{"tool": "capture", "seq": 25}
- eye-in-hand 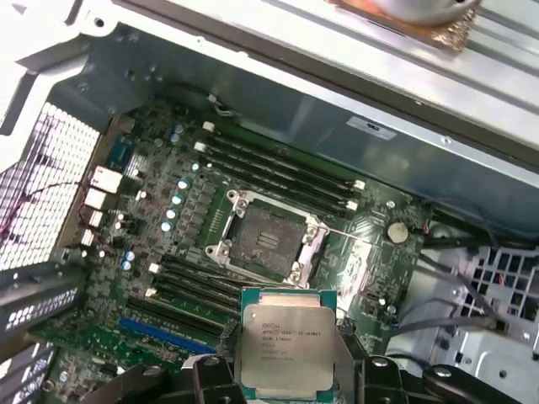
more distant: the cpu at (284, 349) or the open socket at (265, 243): The open socket.
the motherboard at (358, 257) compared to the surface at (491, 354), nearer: The surface at (491, 354).
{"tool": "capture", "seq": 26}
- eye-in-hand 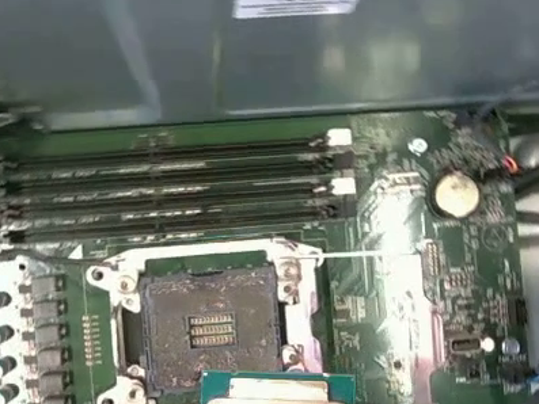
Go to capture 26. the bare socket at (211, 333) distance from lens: 23.1 centimetres.
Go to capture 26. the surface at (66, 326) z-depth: 22.6 centimetres.
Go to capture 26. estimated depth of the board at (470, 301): 24.7 centimetres.
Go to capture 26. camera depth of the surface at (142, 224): 23.2 centimetres.
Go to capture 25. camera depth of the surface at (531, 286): 26.5 centimetres.
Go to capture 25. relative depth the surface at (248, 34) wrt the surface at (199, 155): -14.0 centimetres.
